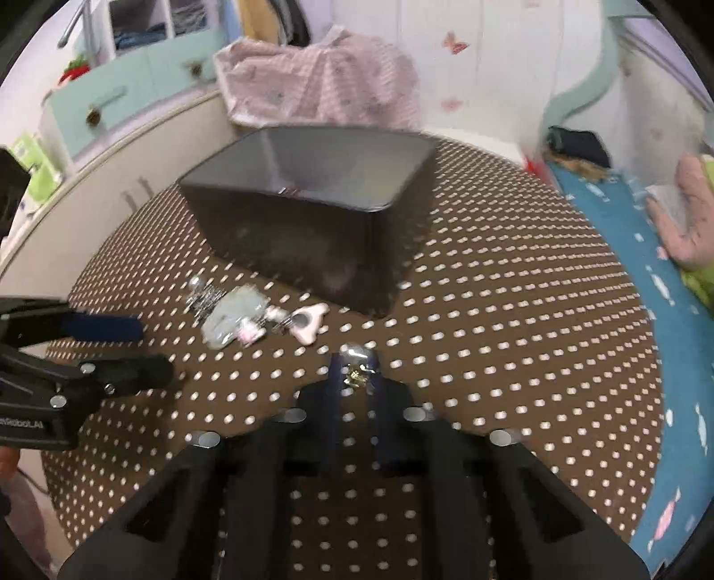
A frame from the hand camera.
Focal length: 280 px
Q: Find which of the surface at [184, 89] and the pearl earring at [356, 357] lies farther from the camera.
A: surface at [184, 89]
Q: Depth check: which is nearer the camera, the surface at [162, 307] or the surface at [421, 337]?
A: surface at [421, 337]
Q: depth of the surface at [285, 384]
Give it in inches. Leave out the unit.
A: 5.1
Q: Looking at this photo, what's the depth of the surface at [213, 147], in inches? Leave out the unit.
A: 32.2
Q: how far away is the surface at [194, 433] from the camera in this shot
Give it in inches. Leave out the unit.
A: 4.5
Q: Say the depth of the surface at [411, 249]. Give it in inches. Leave out the unit.
A: 6.0
